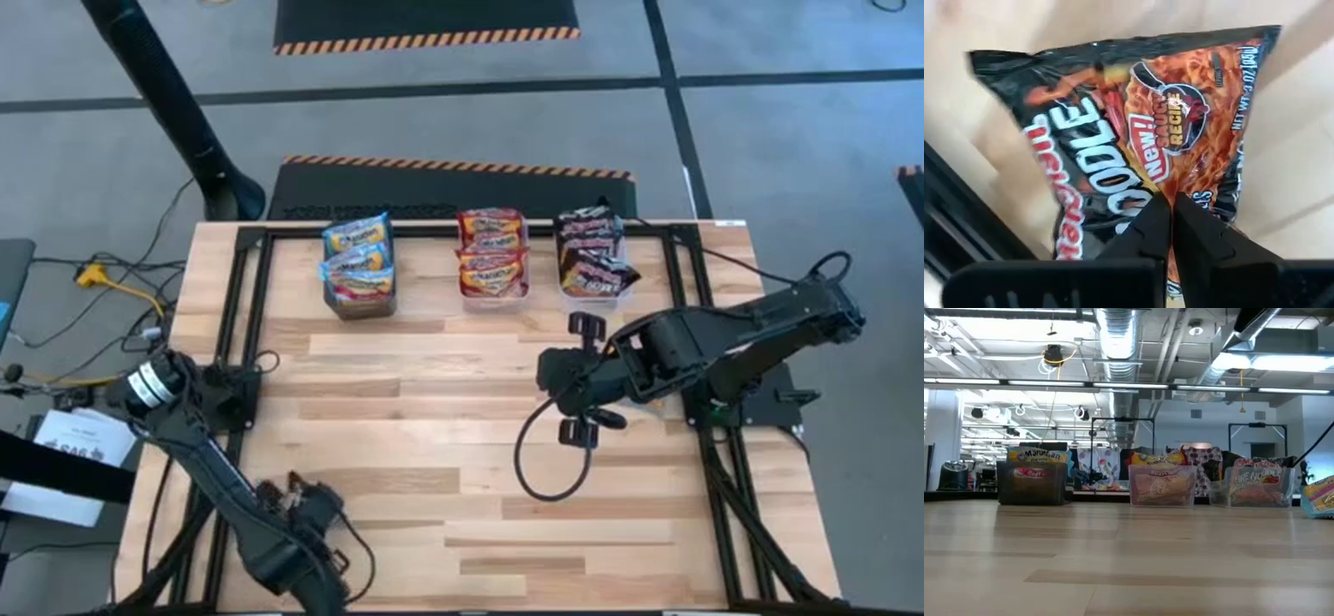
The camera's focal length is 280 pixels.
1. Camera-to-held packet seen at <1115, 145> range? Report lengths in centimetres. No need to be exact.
10 centimetres
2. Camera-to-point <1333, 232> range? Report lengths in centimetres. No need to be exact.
14 centimetres
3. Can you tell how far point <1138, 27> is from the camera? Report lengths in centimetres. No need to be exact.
13 centimetres
